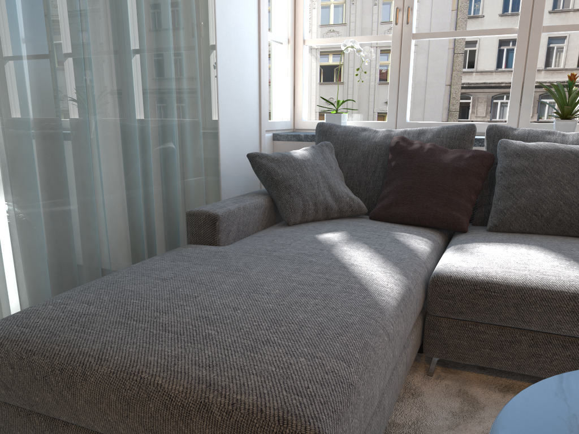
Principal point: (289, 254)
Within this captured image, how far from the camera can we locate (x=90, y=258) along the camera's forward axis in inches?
72.4

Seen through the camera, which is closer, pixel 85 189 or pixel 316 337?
pixel 316 337

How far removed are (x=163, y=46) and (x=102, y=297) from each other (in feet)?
3.95

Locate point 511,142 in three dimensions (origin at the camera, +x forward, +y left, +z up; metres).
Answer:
(2.24, -0.99, 0.50)

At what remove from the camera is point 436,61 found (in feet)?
178

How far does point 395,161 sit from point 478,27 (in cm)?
5829

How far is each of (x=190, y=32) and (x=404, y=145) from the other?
3.64 ft

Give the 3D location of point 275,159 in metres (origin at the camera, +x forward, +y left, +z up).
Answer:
(2.36, 0.07, 0.45)

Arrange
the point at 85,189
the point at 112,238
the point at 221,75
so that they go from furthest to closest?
the point at 221,75
the point at 112,238
the point at 85,189

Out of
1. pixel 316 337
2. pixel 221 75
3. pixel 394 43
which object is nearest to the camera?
pixel 316 337

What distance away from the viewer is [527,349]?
5.30 feet

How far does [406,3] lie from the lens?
9.52 feet

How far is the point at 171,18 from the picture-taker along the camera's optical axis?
6.90 ft

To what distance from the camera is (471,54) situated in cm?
5324

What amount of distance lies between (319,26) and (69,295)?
63.9m

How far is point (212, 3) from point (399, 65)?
3.97 ft

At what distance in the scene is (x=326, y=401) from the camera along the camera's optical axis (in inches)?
36.7

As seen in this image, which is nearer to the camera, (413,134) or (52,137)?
(52,137)

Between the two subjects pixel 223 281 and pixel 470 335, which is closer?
pixel 223 281

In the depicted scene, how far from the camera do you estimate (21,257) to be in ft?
5.17

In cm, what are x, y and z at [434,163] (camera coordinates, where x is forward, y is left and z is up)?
(230, -67, 42)

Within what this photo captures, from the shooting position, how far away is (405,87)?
3.02m

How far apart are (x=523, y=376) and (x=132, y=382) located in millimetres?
1428
